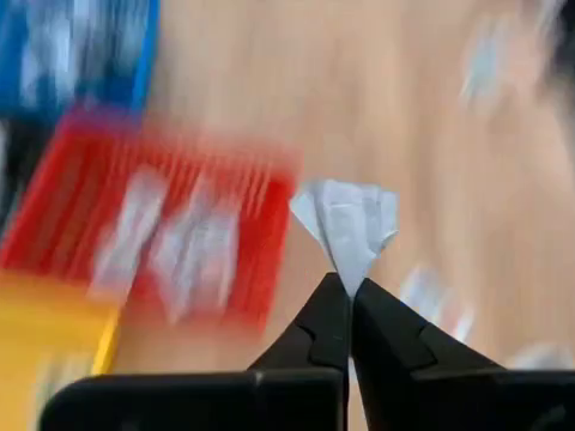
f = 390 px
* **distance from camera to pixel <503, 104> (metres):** 0.393
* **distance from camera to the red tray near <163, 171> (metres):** 0.280
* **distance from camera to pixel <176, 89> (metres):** 0.348
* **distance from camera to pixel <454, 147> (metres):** 0.361
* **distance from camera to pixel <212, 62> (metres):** 0.365
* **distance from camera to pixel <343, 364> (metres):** 0.061
